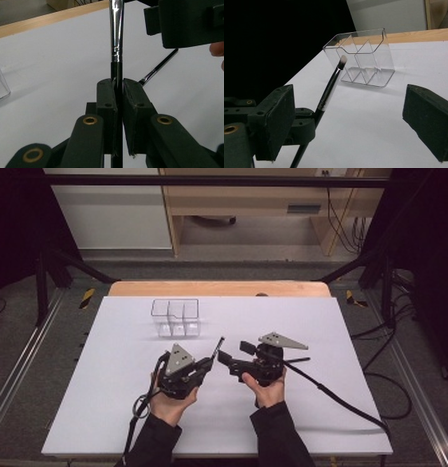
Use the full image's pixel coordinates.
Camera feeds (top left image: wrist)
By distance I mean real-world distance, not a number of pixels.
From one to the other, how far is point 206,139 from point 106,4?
1.653ft

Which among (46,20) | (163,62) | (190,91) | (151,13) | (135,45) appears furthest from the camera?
(46,20)

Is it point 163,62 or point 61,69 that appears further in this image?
point 163,62

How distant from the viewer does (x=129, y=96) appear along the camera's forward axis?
8.6 centimetres

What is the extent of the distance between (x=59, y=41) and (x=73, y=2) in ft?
4.569

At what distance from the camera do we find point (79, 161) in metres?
0.051

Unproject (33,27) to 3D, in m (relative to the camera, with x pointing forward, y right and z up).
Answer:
(0.431, -0.201, 0.146)

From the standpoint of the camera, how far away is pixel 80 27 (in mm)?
411

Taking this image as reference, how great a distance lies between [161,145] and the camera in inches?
2.43

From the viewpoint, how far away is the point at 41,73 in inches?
11.37

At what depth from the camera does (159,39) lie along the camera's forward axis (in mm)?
407

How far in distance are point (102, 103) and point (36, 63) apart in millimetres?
269

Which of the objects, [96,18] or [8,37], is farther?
[96,18]

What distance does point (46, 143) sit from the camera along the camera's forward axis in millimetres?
206

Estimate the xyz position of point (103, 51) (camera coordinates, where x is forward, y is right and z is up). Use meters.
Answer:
(0.353, -0.017, 0.067)

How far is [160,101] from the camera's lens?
0.899ft

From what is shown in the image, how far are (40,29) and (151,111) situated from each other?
385 mm
